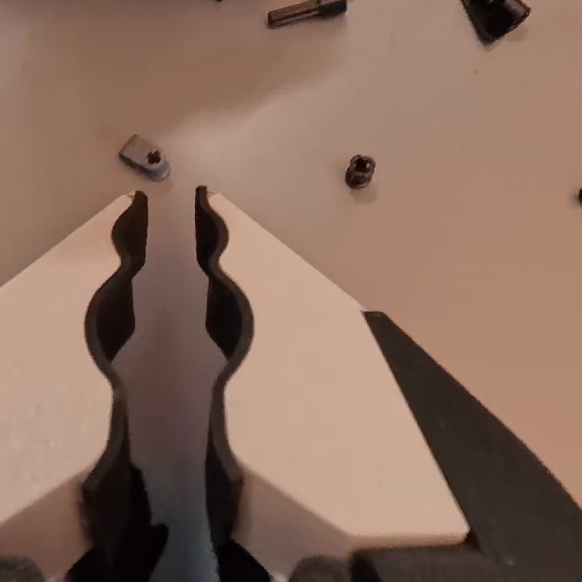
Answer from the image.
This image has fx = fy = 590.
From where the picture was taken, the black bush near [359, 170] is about 17.6 centimeters away.
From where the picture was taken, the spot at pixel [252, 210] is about 17.5 centimeters away.
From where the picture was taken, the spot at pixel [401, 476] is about 7.5 centimeters away.
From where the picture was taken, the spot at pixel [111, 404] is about 7.6 centimeters away.
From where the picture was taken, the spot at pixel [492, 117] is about 18.5 centimeters away.
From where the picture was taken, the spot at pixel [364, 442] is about 7.8 centimeters away.
